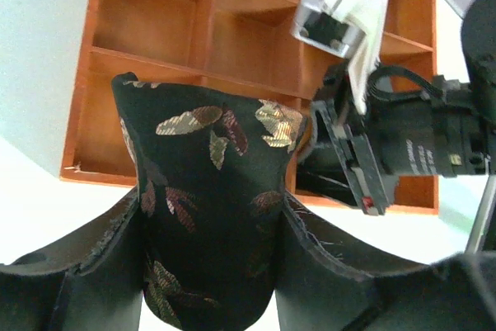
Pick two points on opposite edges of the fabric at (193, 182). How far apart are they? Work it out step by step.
Physical span ≈ 6.9 cm
Endpoints: (167, 322), (211, 90)
Span in the image = √((211 − 167)² + (322 − 90)²) = 236 px
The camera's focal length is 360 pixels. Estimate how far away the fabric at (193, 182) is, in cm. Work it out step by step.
Distance = focal length × physical span / span in the image = 360 × 6.9 / 236 = 10.5 cm
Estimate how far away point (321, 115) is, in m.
0.225
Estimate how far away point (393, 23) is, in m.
0.383
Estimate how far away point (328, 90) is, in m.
0.221
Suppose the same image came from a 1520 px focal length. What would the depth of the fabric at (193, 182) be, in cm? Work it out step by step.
Distance = focal length × physical span / span in the image = 1520 × 6.9 / 236 = 44.4 cm
